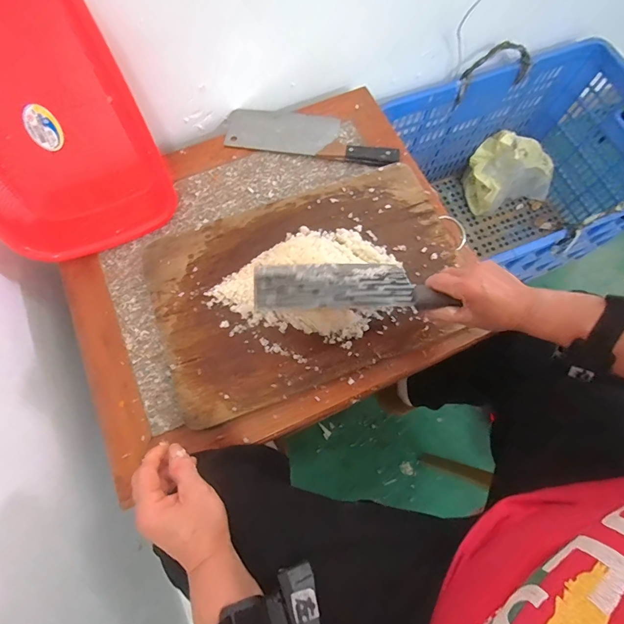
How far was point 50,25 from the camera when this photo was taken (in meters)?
0.456

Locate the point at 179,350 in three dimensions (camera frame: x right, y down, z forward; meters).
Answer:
(-0.178, 0.052, 0.497)

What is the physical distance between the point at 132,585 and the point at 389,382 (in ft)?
1.449

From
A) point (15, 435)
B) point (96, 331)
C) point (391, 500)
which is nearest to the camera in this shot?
point (15, 435)

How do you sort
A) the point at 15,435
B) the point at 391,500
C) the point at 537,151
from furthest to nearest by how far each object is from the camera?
the point at 537,151
the point at 391,500
the point at 15,435

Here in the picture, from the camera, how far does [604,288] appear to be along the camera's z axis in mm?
1123

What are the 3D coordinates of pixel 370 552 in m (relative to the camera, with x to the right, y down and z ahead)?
(0.068, 0.281, 0.431)

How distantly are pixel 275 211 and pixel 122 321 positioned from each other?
279 millimetres

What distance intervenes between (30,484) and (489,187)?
1136mm

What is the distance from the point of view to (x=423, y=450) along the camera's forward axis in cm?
89.9

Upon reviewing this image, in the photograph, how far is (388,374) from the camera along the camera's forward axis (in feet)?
1.707

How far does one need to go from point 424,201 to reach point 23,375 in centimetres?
61.6

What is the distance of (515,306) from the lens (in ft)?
1.241

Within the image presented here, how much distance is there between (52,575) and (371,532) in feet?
1.185

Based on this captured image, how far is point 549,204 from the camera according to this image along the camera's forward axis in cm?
113.1

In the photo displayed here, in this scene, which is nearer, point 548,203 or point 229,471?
point 229,471

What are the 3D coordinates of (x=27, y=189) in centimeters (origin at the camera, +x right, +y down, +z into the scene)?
(-40.4, -17.4, 52.4)

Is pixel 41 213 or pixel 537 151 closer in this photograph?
pixel 41 213

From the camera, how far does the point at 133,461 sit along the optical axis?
47.1 cm

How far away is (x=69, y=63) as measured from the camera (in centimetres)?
48.4

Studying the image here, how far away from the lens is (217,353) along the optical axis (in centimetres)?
49.7

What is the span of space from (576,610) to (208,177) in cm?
65.6

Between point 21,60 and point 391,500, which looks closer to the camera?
point 21,60
